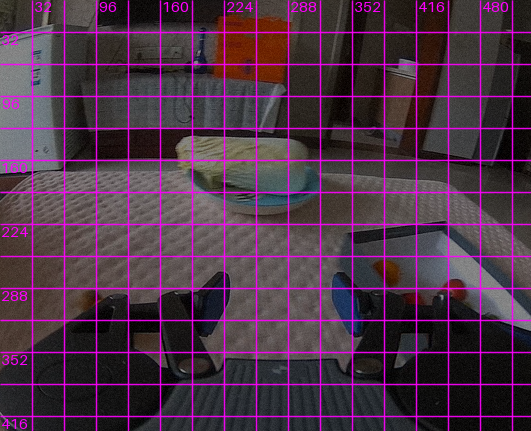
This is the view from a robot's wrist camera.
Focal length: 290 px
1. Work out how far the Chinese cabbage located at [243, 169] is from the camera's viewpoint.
40.6 cm
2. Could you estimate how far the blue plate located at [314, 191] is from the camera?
43.1 cm
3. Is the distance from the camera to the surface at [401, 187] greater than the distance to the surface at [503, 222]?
No
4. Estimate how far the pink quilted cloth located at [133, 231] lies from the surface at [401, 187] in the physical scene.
49.9 cm
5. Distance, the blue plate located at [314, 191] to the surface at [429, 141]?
261.5 cm
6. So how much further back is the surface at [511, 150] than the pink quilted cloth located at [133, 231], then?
256.7 cm
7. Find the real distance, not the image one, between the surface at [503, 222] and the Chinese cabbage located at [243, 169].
217.4 cm
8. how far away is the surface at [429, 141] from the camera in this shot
245.6 cm
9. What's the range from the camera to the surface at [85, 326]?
7.4 cm
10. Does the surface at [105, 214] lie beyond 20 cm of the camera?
Yes
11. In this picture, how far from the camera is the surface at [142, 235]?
33.3 cm
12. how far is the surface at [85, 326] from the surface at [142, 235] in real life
27.5 cm
